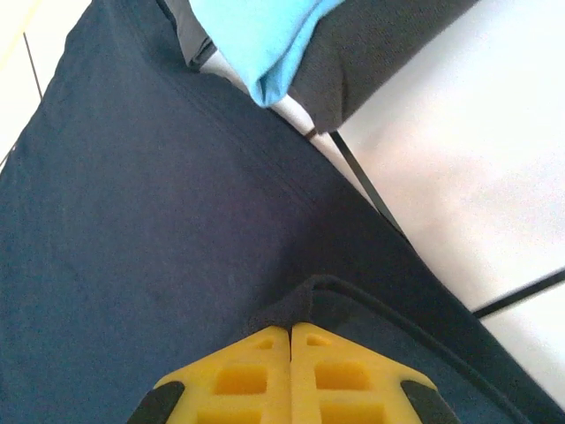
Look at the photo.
Operator: Which is farther out, point (85, 140) or point (31, 132)?
Robot: Point (31, 132).
Operator: Taking depth into account, what's the distance between point (31, 132) and point (121, 405)?
Robot: 9.9 in.
Operator: From the camera's point of view, is point (64, 407) or point (57, 81) farther away?
Robot: Point (57, 81).
Operator: Does point (395, 403) fall at a range of less than 3 in from the camera? Yes or no?
Robot: Yes.
Operator: What distance is point (121, 405) from the camera at?
Robot: 8.6 in.
Operator: Checking: how far is point (14, 249) from my camera right now?
Robot: 12.3 in.
Operator: Straight-line distance, point (85, 140) to point (64, 407)?
Robot: 7.8 in.
